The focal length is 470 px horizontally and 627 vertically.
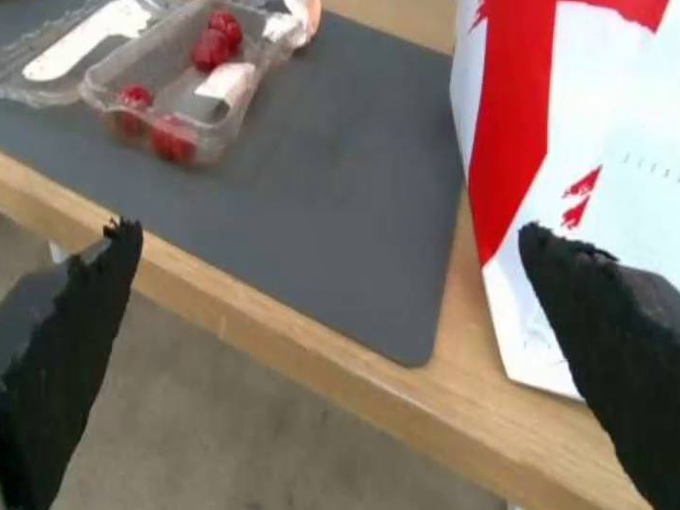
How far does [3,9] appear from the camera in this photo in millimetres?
381

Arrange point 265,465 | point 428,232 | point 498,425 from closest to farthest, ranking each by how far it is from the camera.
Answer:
point 498,425, point 428,232, point 265,465

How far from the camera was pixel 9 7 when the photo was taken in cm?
38.6

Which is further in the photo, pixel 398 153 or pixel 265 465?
pixel 265 465

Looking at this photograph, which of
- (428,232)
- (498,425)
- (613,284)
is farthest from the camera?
(428,232)

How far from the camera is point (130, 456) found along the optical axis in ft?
3.199

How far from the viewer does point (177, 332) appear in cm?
119.9

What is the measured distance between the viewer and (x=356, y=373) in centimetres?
24.1

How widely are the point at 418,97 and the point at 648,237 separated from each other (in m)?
0.290

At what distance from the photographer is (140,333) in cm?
116.2

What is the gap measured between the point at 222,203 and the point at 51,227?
0.332 ft

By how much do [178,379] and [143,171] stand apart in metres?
0.912

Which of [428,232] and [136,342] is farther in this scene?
[136,342]

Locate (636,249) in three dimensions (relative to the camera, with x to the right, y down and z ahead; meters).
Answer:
(0.127, -0.002, 0.210)

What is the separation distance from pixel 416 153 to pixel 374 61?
0.498ft

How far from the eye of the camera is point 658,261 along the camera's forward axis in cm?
21.1

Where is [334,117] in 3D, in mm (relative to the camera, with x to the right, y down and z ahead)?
(-5, -90, 400)

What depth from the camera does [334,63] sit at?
1.563ft

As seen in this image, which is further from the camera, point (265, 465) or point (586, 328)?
point (265, 465)

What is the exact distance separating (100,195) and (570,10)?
0.253m

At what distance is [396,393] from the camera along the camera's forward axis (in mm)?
239

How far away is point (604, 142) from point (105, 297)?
0.629 feet

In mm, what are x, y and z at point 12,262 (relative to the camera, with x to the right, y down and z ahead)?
(-882, 15, 1171)
